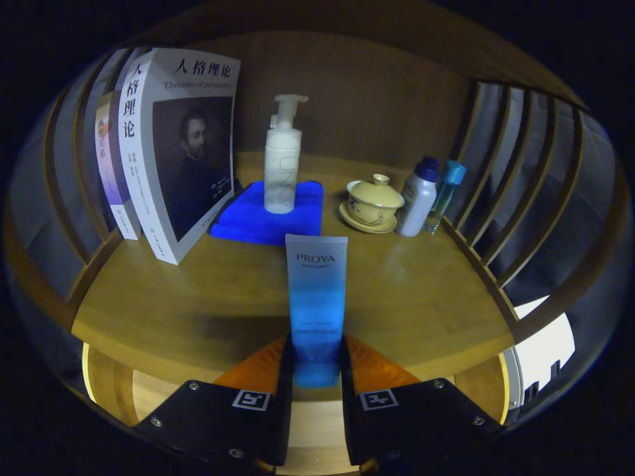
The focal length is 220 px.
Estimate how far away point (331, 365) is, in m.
0.117
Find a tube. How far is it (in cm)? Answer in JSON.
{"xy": [316, 291], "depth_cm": 11.6}
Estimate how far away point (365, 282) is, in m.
0.224
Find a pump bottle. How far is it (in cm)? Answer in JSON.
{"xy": [282, 158], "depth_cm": 22.5}
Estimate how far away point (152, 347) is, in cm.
12.6
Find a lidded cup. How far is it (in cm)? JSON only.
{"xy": [374, 201], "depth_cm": 25.3}
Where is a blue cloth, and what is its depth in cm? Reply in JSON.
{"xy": [256, 225], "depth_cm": 24.8}
